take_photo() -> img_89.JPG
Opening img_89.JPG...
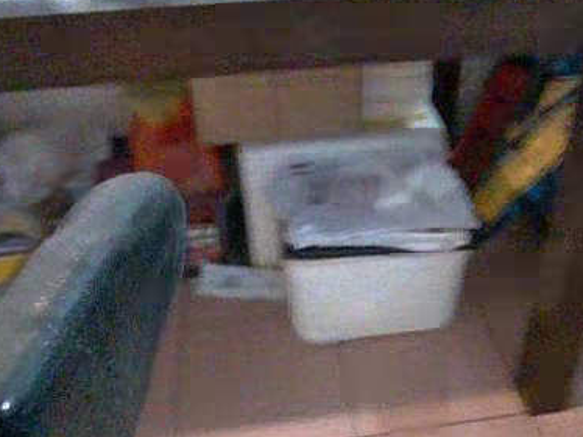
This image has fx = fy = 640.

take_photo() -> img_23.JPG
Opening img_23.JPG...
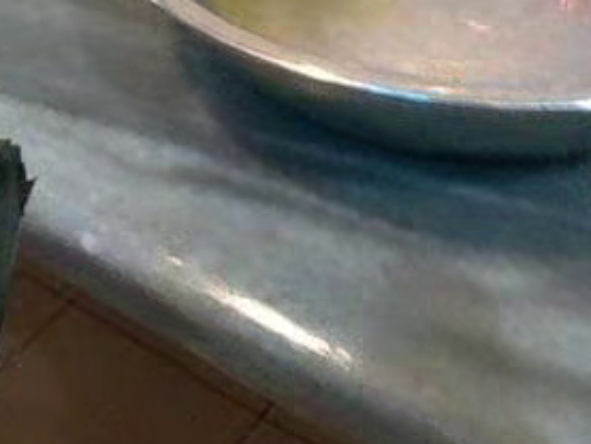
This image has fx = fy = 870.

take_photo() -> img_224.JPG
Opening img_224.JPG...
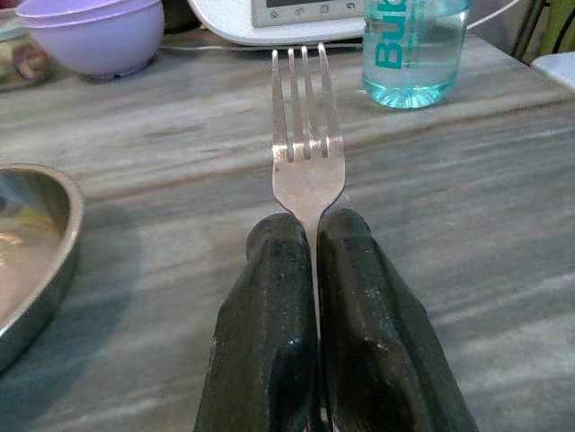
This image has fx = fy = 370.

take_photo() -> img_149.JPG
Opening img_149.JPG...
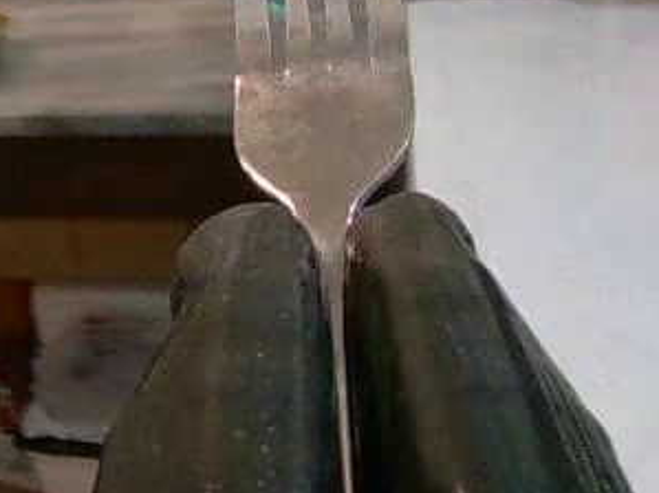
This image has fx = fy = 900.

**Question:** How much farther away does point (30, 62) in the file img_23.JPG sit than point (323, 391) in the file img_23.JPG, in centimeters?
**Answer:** about 5.9 cm

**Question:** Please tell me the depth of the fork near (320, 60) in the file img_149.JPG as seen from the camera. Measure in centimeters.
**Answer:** about 12.1 cm

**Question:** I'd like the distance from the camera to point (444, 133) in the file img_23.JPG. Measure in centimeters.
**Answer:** about 14.6 cm

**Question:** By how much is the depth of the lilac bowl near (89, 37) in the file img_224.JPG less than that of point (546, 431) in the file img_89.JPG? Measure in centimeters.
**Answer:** 64.6 cm

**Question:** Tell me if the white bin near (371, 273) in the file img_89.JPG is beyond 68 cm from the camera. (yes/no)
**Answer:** yes

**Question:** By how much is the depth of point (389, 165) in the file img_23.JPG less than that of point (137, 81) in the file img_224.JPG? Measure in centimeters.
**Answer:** 20.1 cm

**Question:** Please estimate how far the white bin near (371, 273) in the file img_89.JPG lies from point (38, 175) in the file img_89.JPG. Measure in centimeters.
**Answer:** about 63.1 cm

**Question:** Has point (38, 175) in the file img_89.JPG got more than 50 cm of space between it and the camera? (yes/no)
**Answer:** yes

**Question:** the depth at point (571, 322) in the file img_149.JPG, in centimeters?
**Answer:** about 34.8 cm

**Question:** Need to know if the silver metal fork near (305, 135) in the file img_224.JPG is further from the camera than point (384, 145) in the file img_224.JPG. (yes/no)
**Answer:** no

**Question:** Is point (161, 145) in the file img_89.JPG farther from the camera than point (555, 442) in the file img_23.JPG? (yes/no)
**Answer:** yes

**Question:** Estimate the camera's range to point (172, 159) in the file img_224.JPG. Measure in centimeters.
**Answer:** about 23.9 cm

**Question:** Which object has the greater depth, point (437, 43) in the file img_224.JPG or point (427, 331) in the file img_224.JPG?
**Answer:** point (437, 43) in the file img_224.JPG

